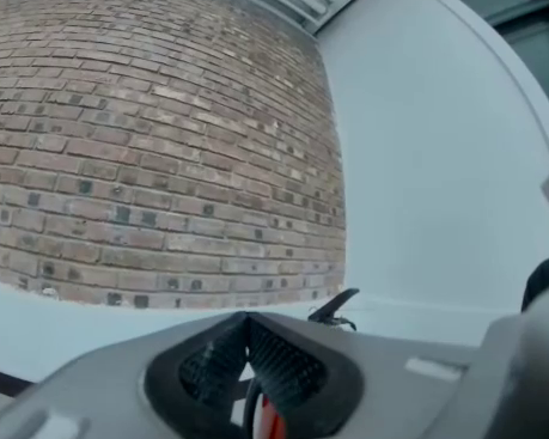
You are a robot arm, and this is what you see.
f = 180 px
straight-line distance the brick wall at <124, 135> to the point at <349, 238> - 110.2 cm
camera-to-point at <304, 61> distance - 108.0 cm
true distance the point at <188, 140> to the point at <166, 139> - 7.2 cm
